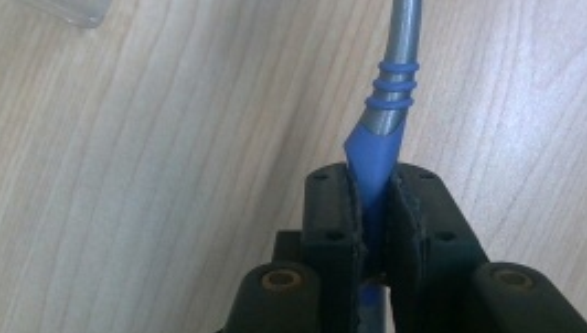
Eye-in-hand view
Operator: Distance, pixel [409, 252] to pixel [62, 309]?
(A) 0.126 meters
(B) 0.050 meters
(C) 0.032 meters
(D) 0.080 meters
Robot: (A) 0.126 meters
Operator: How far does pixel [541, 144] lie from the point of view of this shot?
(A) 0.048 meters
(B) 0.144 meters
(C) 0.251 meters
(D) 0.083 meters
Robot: (B) 0.144 meters
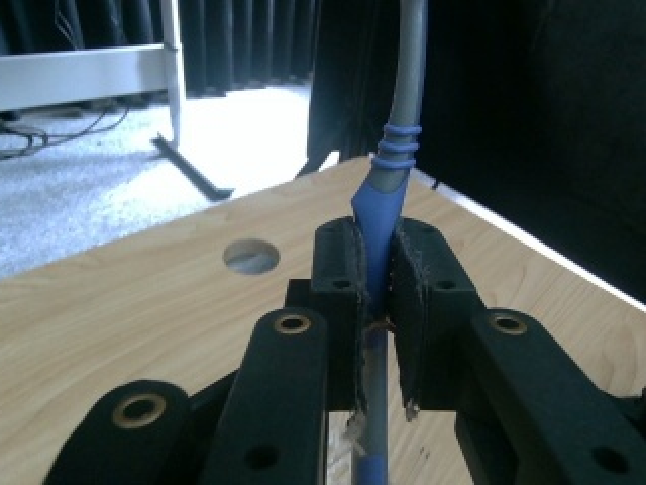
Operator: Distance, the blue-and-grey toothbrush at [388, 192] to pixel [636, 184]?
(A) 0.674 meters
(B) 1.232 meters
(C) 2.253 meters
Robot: (B) 1.232 meters
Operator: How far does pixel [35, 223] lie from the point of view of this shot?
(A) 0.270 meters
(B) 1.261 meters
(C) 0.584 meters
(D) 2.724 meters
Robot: (B) 1.261 meters
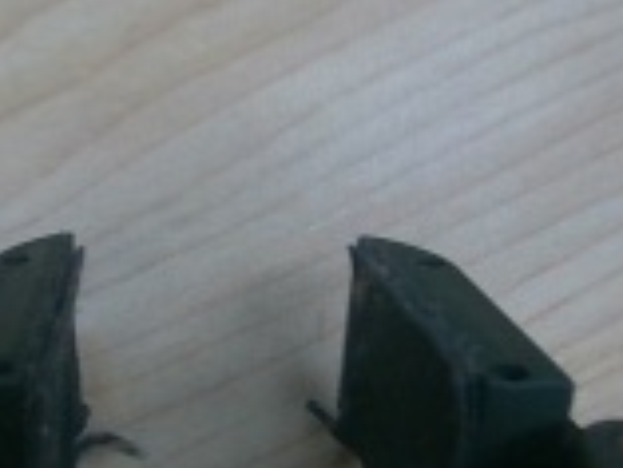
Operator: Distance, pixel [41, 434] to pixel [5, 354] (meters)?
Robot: 0.007 meters
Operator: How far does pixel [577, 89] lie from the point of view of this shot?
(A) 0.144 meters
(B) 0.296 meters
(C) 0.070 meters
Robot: (A) 0.144 meters
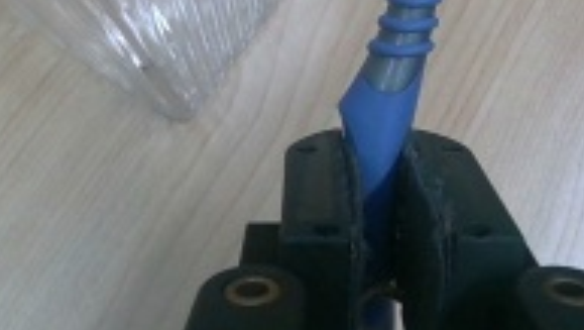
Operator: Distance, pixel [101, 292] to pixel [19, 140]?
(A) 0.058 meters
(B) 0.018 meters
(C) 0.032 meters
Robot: (A) 0.058 meters
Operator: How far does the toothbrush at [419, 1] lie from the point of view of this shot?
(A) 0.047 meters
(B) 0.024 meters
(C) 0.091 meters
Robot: (C) 0.091 meters
